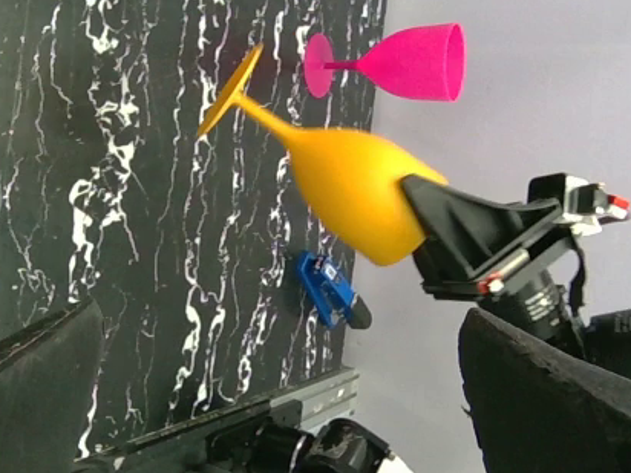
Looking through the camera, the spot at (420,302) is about 35.2 inches away.
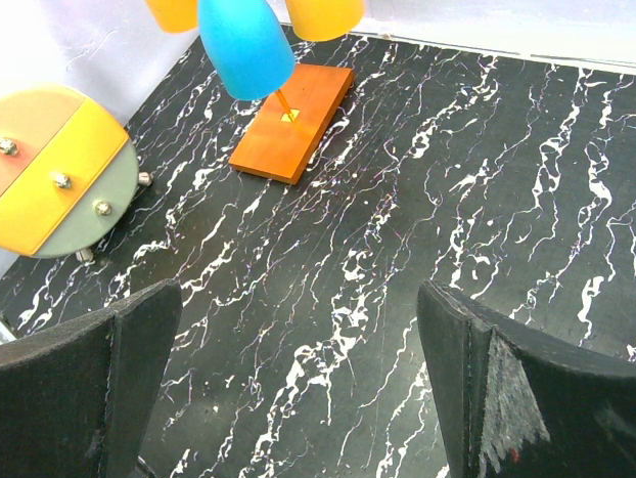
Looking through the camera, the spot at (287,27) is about 29.9 inches away.
